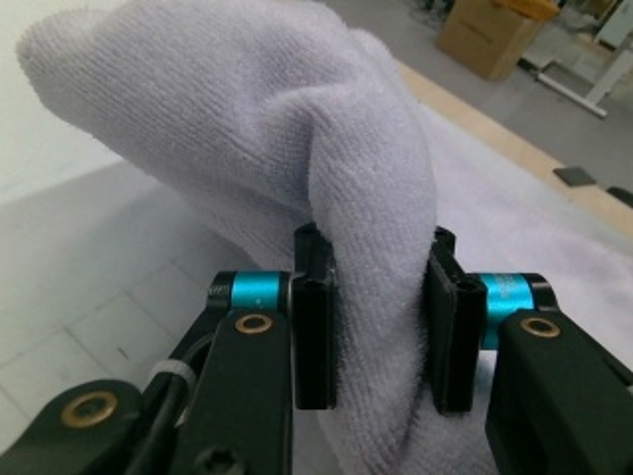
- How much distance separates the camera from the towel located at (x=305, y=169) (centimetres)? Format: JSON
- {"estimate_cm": 9}
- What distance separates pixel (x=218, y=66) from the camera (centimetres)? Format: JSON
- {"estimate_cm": 9}
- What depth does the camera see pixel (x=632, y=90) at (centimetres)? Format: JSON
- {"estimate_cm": 358}
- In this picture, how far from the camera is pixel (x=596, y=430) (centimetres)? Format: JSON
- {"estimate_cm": 5}
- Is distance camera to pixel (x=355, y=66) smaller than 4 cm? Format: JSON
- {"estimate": false}
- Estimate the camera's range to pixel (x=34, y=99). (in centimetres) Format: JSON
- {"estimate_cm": 18}
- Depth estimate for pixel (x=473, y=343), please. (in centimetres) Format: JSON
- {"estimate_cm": 8}
